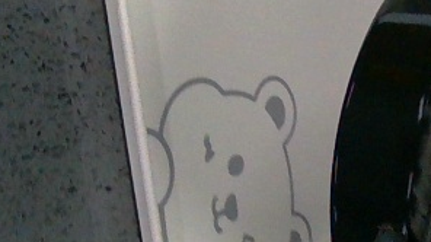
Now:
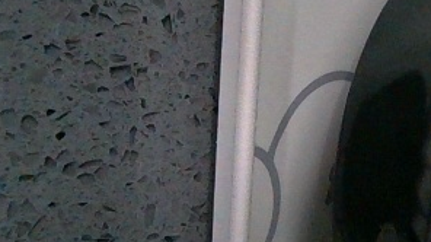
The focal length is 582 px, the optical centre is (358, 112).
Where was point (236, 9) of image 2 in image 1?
[120, 53]
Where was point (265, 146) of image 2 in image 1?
[154, 129]
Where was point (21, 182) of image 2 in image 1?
[24, 161]
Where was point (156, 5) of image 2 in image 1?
[75, 58]
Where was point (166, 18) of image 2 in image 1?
[82, 65]
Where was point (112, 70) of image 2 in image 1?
[59, 97]
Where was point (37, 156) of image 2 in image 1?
[29, 147]
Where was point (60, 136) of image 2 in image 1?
[39, 135]
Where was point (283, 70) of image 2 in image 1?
[156, 83]
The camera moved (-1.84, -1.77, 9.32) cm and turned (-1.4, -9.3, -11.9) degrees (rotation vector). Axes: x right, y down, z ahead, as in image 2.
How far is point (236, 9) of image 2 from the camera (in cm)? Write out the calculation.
Match in image 1: (120, 53)
Lens distortion: small
With the camera's turn undone = (120, 53) rotated by (1.4, 9.3, 11.9) degrees = (241, 6)
Disparity in x = 241 - 236 = 5 px, too small to triangulate
Depth by eye: about 10.6 cm
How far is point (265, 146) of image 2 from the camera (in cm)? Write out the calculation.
Match in image 1: (154, 129)
Lens distortion: small
With the camera's turn undone = (154, 129) rotated by (1.4, 9.3, 11.9) degrees = (257, 83)
Disparity in y = 83 - 146 = -63 px
Pixels from centre = 83 - 112 = -29 px
Depth = (focal length * move down - pixels from centre * move ahead) / disparity = (582 * (-1.77) - (-29) * 9.32) / (-63) = (-1030.14 - (-270.28)) / (-63) = -759.86 / (-63) = 12.1 cm
